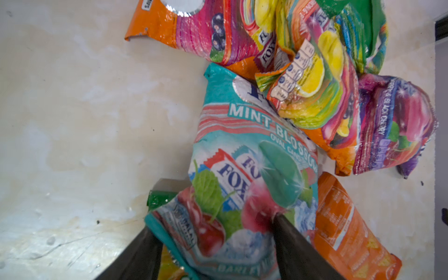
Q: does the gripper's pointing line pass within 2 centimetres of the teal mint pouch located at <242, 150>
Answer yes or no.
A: No
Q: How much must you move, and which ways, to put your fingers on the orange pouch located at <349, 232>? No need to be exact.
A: Right by 12 centimetres, down by 6 centimetres and forward by 3 centimetres
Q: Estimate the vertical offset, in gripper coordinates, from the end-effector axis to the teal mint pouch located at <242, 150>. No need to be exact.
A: Up by 4 centimetres
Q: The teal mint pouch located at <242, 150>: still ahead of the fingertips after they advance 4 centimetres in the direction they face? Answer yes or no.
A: No
